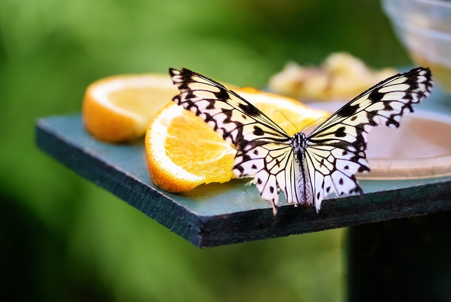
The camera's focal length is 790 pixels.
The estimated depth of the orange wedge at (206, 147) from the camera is thirty-four centimetres.
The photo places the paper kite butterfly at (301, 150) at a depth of thirty-one centimetres.
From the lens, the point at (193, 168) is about thirty-three centimetres away.
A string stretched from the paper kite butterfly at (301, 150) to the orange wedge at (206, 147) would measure five centimetres.
